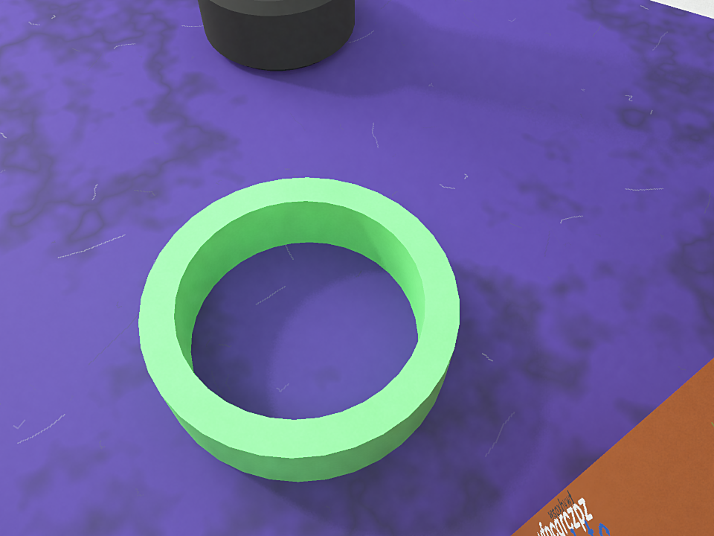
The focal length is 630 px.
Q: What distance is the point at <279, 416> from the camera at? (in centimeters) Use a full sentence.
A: The z-distance from the camera to the point at <279, 416> is 19.7 cm.
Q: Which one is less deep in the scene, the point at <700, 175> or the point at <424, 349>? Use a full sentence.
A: Of the point at <424, 349> and the point at <700, 175>, the one nearer the lens is the point at <424, 349>.
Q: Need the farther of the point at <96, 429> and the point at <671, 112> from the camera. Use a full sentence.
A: Out of the point at <96, 429> and the point at <671, 112>, the one further from the camera is the point at <671, 112>.
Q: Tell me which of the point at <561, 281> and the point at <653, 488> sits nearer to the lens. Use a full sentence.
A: Of the point at <561, 281> and the point at <653, 488>, the camera is closer to the point at <653, 488>.
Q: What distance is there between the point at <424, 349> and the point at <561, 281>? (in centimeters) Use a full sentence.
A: The direct distance between the point at <424, 349> and the point at <561, 281> works out to 7.0 cm.
